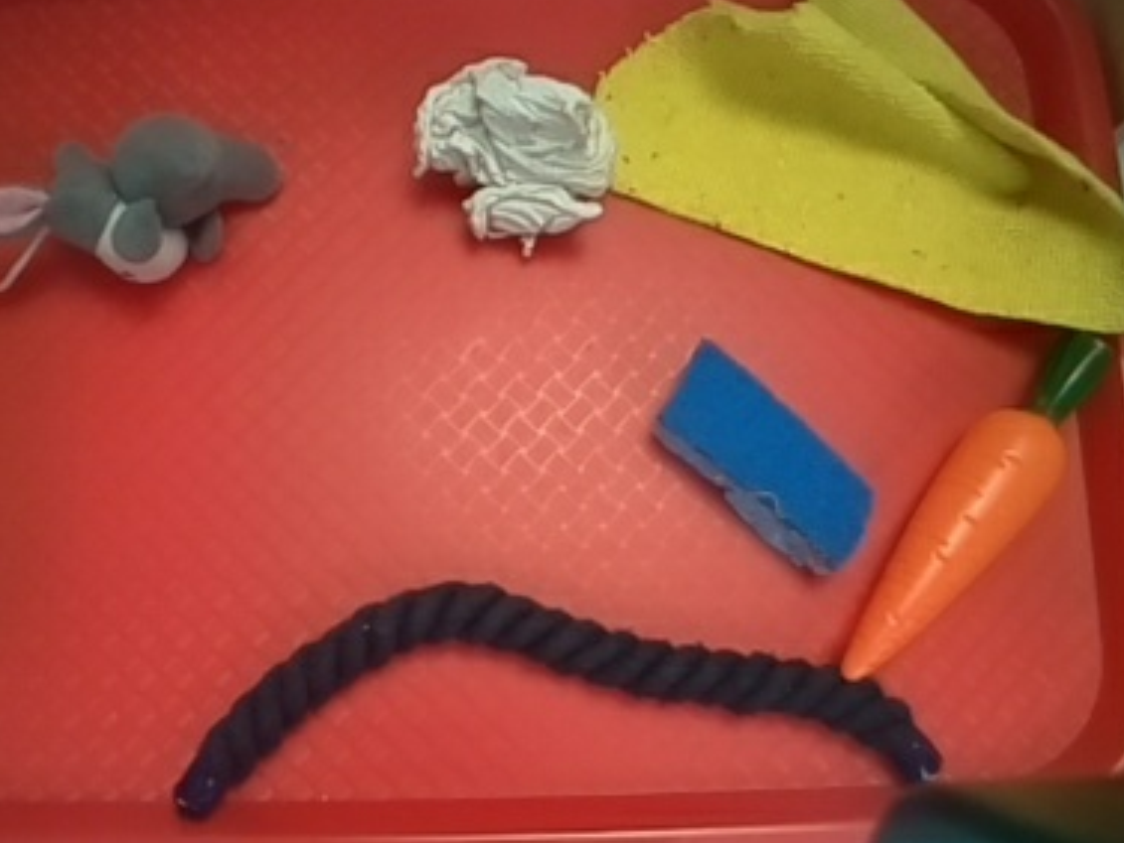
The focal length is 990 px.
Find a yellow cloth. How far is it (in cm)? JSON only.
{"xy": [875, 138], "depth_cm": 30.5}
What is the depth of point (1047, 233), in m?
0.30
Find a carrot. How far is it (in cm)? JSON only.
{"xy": [964, 537], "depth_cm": 28.1}
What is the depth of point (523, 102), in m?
0.28
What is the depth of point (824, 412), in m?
0.30
